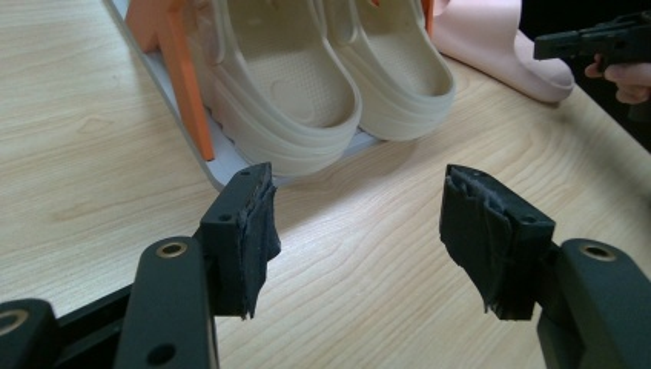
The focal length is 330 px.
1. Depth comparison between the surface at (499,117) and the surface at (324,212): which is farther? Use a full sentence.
Checking the surface at (499,117) against the surface at (324,212), the farther from the camera turns out to be the surface at (499,117).
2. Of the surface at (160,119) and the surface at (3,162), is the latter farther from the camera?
no
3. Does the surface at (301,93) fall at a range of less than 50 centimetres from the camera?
yes
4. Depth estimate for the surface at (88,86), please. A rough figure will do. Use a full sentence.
The camera is separated from the surface at (88,86) by 24 centimetres.
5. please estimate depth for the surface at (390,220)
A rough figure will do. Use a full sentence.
The distance from the camera to the surface at (390,220) is 26 centimetres.
